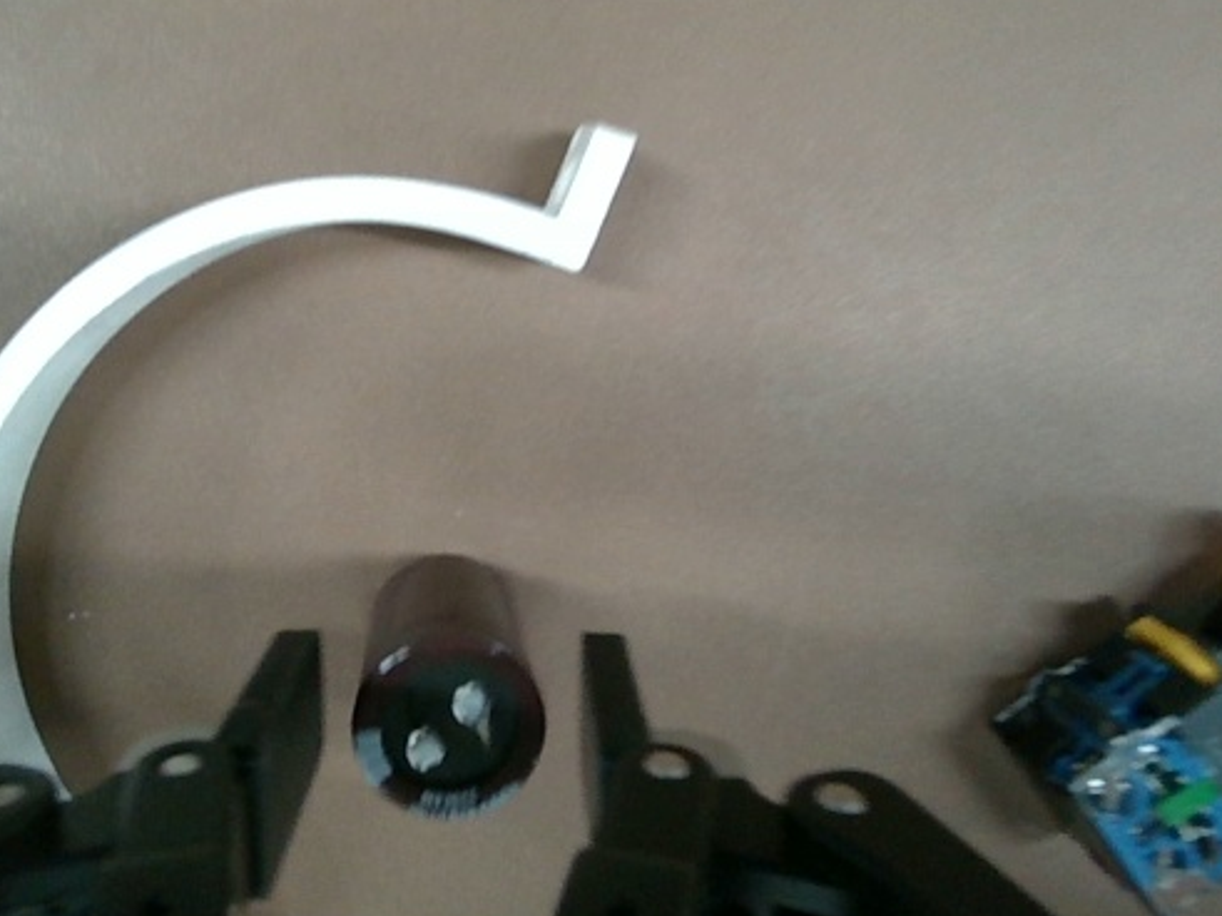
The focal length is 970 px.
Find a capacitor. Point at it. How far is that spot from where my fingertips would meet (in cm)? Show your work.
Where the fingertips would meet: at (447, 721), depth ≈ 16.4 cm
Capacitor: at (446, 720), depth ≈ 14.2 cm
Ahead = object depth - fingertip depth = 14.2 - 16.4 = -2.2 cm
Right of the fingertips ≈ 0.1 cm
Down from the fingertips ≈ -0.9 cm
Straight-line distance = √(ahead² + right² + down²) = √((-2.2)² + 0.1² + (-0.9)²) = 2.4 cm
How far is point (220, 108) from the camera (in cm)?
18.1
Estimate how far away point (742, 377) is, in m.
0.193
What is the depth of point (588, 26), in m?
0.185
